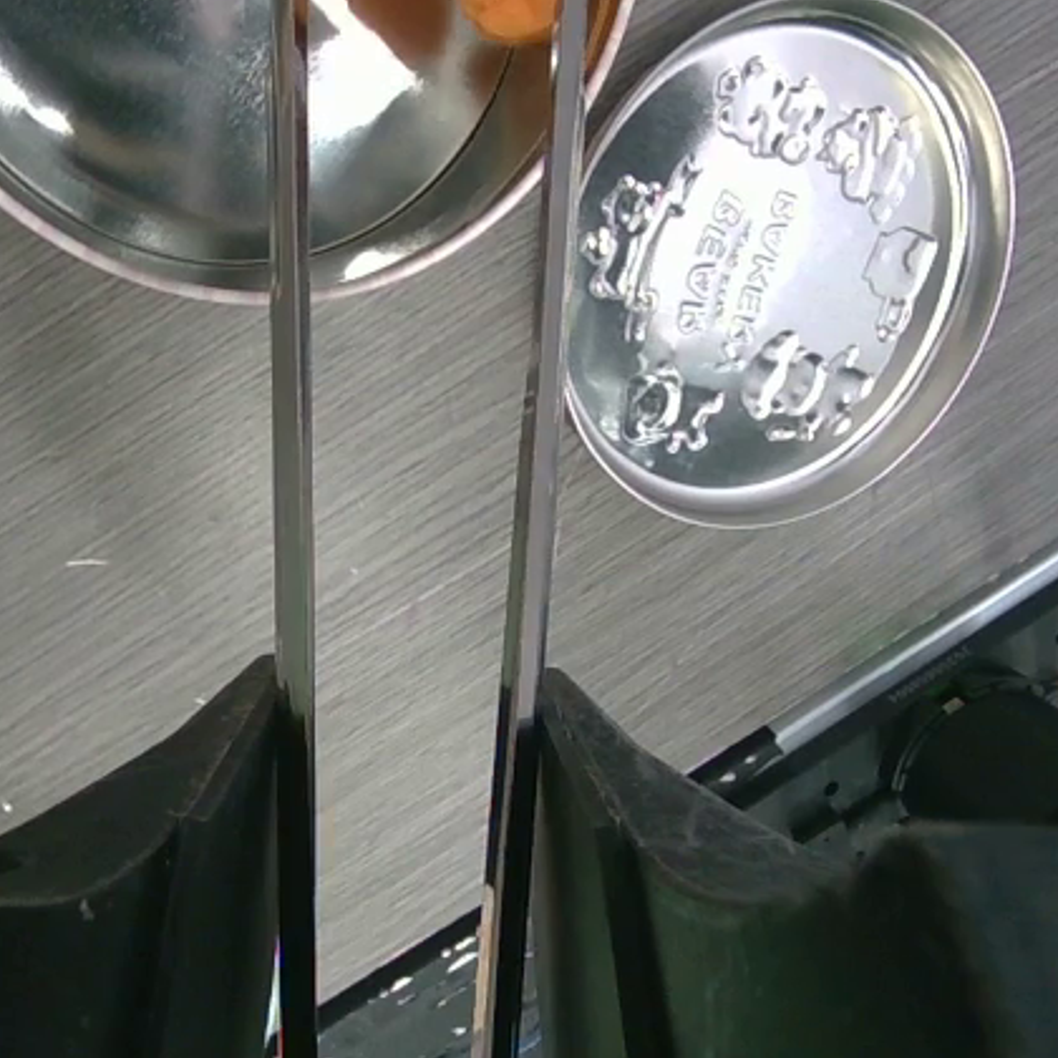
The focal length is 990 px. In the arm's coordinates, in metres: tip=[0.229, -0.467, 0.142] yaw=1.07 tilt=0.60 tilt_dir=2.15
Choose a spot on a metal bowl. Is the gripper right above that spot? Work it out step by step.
Metal bowl: pixel (89, 86)
Where the gripper would land: (267, 476)
Error right in the image ≈ -0.036 m
Error up in the image ≈ 0.090 m
Image right, in the arm's axes = (cos(yaw), sin(yaw)) = (cos(1.07), sin(1.07)) = (0.480, 0.877)
Image up, in the arm's axes = (-sin(yaw), cos(yaw)) = (-0.877, 0.480)
Move = error right * image right + error up * image up = -0.036 * (0.480, 0.877) + 0.090 * (-0.877, 0.480) = (-0.096, 0.012) m
Goal = tip + move = (0.229, -0.467) + (-0.096, 0.012) = (0.133, -0.455) m
Distance to move = sqrt((-0.096)^2 + 0.012^2) = 0.097 m
Lined up (within 0.02 m)? 0.097 >= 0.02, so no
